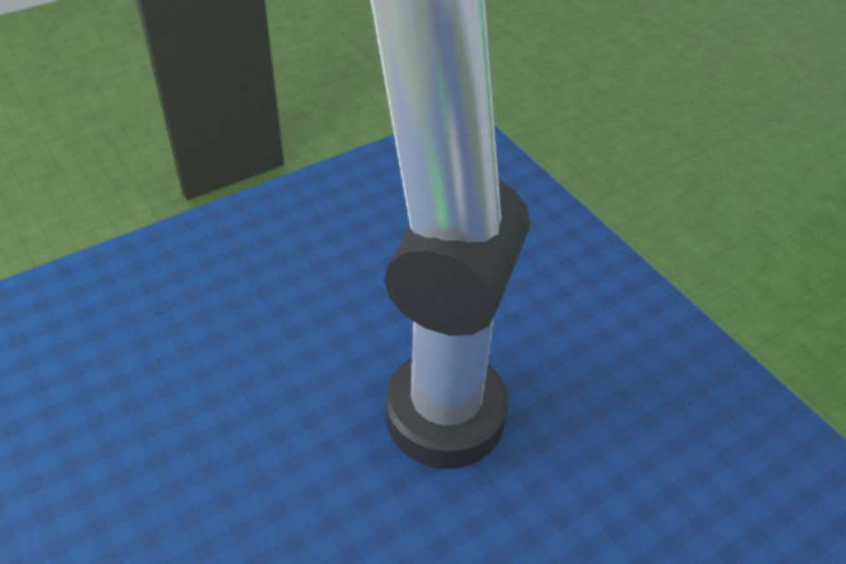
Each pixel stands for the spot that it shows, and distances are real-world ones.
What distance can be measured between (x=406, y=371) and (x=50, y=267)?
1.228 ft

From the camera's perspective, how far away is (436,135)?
47.0 cm

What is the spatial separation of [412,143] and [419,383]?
0.758 feet

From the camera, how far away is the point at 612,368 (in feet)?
2.489

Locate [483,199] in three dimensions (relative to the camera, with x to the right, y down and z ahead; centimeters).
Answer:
(3.6, -4.9, 51.1)

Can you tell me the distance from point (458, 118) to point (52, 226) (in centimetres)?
196.7

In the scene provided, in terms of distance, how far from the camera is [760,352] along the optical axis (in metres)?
1.965

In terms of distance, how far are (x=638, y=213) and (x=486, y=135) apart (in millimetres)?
1869

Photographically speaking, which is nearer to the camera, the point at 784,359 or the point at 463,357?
the point at 463,357

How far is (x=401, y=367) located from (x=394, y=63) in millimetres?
321

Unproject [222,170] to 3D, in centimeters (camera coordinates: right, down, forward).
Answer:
(-52.9, -29.4, 225.1)

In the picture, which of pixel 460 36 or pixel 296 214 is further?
pixel 296 214

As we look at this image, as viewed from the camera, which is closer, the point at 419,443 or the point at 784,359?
the point at 419,443

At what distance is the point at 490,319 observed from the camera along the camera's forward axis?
54.3 cm

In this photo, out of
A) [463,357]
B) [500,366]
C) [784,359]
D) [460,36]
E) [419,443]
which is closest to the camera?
[460,36]

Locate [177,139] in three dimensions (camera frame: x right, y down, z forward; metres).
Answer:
(-0.607, -0.352, 2.109)

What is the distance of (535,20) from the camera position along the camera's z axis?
2.919 meters

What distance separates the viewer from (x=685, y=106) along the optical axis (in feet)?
8.558

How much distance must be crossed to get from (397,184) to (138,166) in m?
1.626

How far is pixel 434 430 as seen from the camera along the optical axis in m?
0.669

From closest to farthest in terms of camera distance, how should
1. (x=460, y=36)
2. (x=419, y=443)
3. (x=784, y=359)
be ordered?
(x=460, y=36)
(x=419, y=443)
(x=784, y=359)

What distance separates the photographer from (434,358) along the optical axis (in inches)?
24.18

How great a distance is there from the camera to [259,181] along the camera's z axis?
7.605 ft
